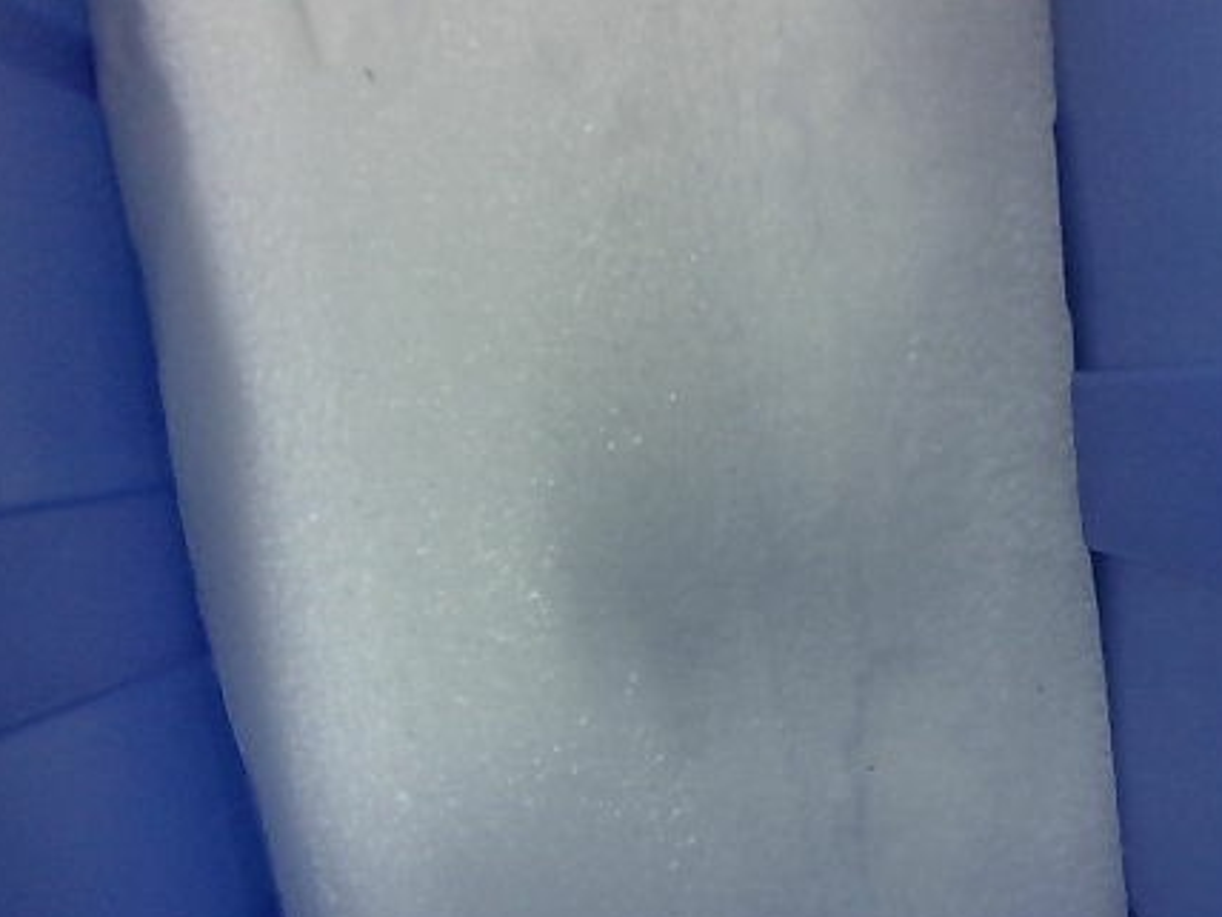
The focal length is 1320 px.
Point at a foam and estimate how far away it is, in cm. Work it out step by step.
Position in the image: (603, 261)
Edges: (185, 501), (1070, 425)
Apparent size = sqrt((1070 - 185)**2 + (501 - 425)**2) = 888 px
True size ~ 16.5 cm
Distance from the camera = focal length * true size / apparent size = 1320 * 16.5 / 888 = 24.5 cm
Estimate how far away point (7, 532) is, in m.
0.196
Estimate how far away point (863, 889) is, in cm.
25.5
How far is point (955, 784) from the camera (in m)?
0.252
